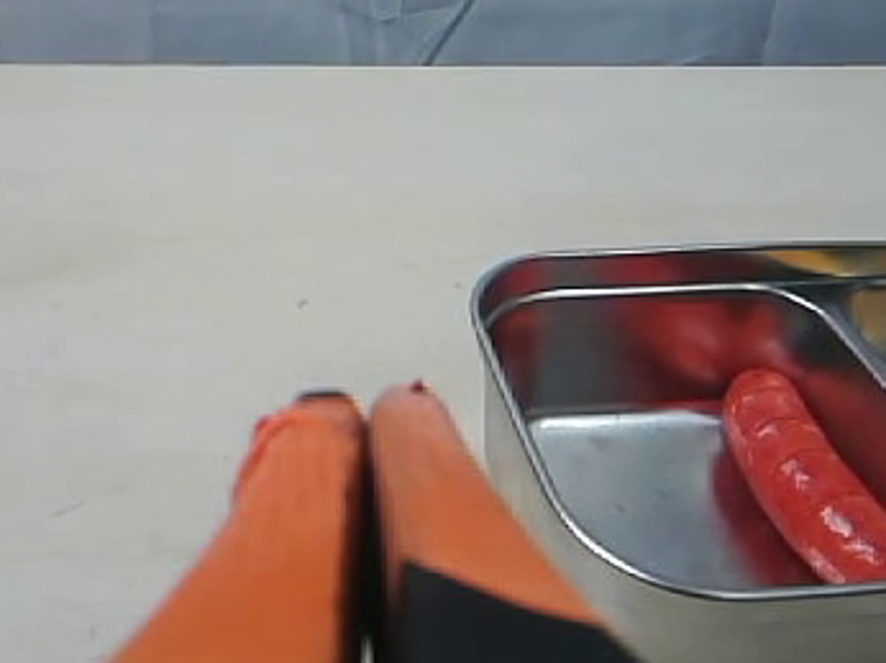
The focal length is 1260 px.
Question: Estimate depth: the sausage at pixel 813,479.
Answer: 374 mm

Question: Tool tip moves 600 mm along its heading. Still short of the lunch box at pixel 508,300 afterwards?
Answer: no

Question: Is the lunch box at pixel 508,300 right of the gripper or left of it?
Answer: right

Question: Where does the sausage at pixel 813,479 sit laterally compared with the fingertips?
Answer: right 134 mm

